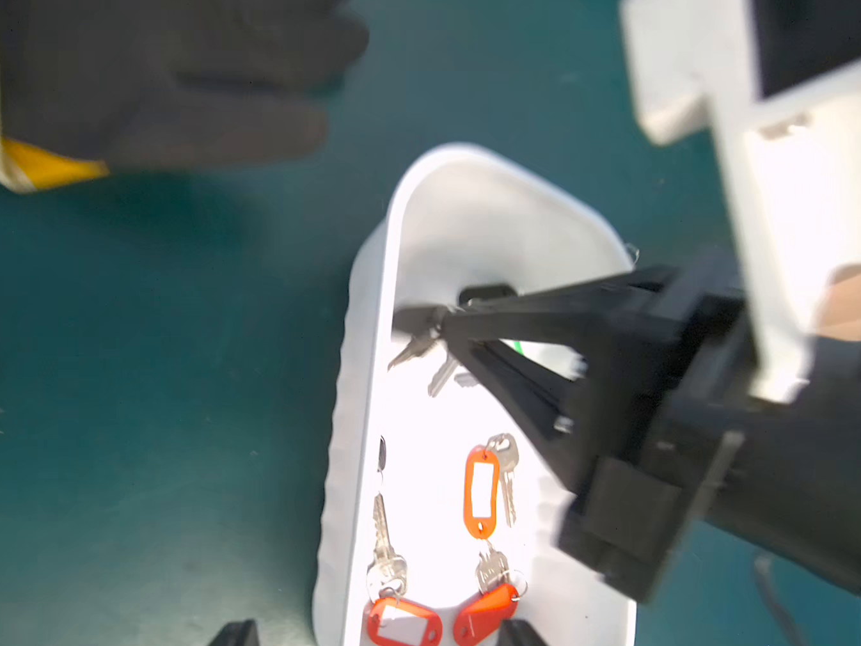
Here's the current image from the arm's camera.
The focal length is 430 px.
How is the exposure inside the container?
Very bright and overexposed

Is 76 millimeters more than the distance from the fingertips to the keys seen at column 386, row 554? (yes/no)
no

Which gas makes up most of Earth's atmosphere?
Nitrogen

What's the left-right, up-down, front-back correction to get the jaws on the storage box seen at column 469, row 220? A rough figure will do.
right by 43 millimeters, up by 57 millimeters, forward by 151 millimeters

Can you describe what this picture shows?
A black robotic gripper reaches into a white plastic bin holding keys with orange tags, on a dark green surface, with a dark glove-like shape at the top left.

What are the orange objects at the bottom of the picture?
Key tags

